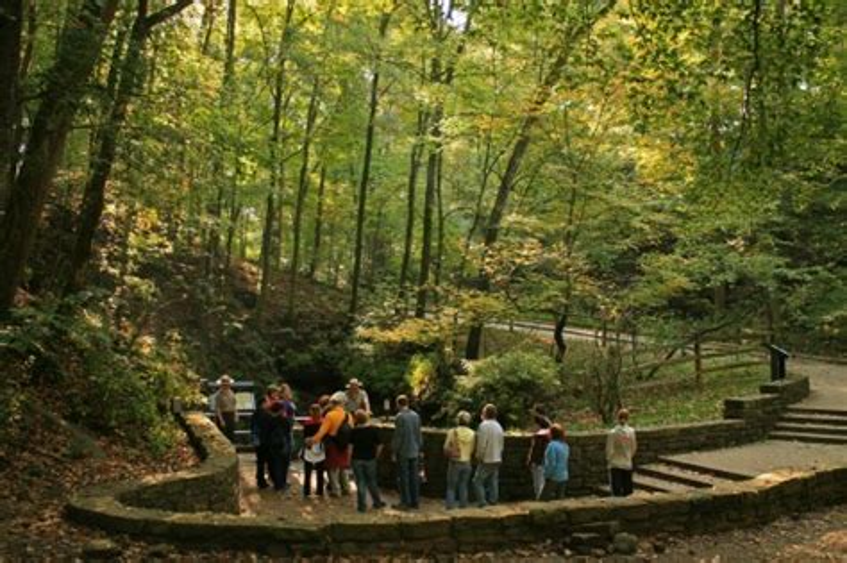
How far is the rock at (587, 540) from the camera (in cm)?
715.6
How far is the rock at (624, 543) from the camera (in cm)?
716.2
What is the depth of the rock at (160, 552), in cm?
614.8
